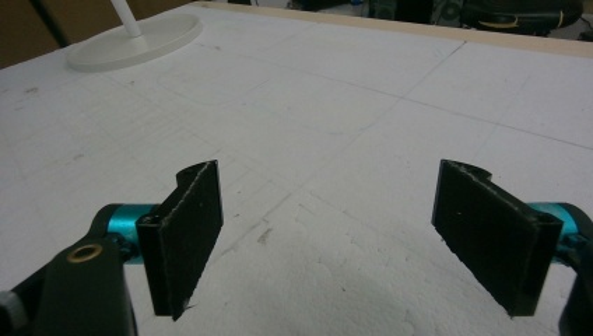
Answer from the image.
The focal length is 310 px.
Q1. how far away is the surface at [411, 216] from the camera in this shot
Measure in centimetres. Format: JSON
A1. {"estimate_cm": 16.3}

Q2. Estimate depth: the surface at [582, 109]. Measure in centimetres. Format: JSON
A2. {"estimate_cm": 20.5}

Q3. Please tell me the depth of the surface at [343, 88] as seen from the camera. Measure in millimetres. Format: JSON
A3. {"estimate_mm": 277}

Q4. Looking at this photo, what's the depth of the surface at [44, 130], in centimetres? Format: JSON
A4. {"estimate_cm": 30.9}

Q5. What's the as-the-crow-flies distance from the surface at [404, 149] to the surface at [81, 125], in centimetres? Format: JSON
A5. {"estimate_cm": 30.9}

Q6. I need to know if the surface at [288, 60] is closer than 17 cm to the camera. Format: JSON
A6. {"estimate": false}

